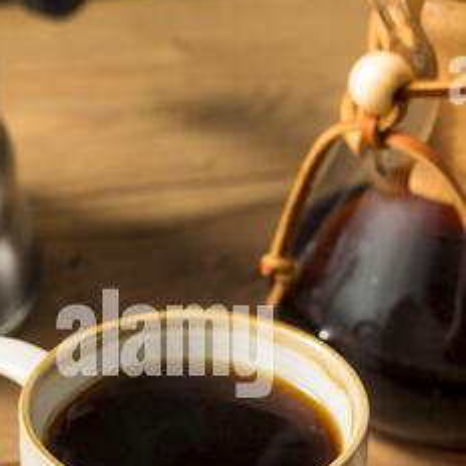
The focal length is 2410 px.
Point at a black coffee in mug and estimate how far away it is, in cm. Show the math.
Position in the image: (193, 436)
Edges: (49, 432), (338, 440)
Size in pixels = √((338 - 49)² + (440 - 432)²) = 289 px
Actual size ≈ 7.4 cm
Depth = focal length · actual size / size in pixels = 2410 · 7.4 / 289 = 61.7 cm
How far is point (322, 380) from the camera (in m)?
0.62
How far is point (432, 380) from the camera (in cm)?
69.3
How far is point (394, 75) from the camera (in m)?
0.67
